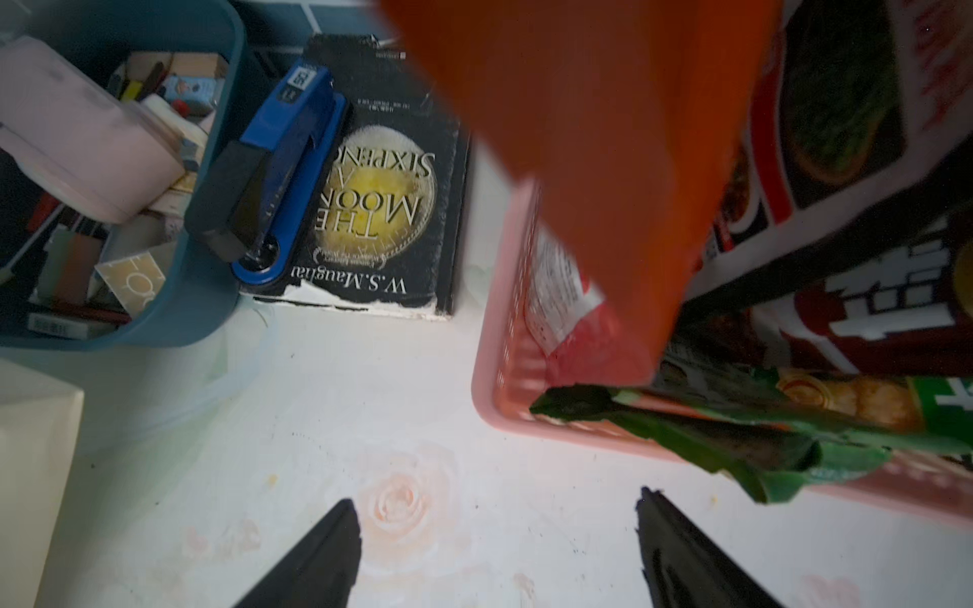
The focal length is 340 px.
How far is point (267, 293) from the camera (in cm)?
24.1
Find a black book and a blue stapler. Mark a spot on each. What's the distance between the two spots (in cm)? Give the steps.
Black book: pixel (373, 260), depth ≈ 24.8 cm
Blue stapler: pixel (248, 210), depth ≈ 20.2 cm
Difference across the image ≈ 6.3 cm
Depth difference = 24.8 − 20.2 = 4.6 cm
Straight-line distance = √(difference across the image² + depth difference²) = √(6.3² + 4.6²) = 7.8 cm
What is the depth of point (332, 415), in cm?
24.3
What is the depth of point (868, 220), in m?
0.08
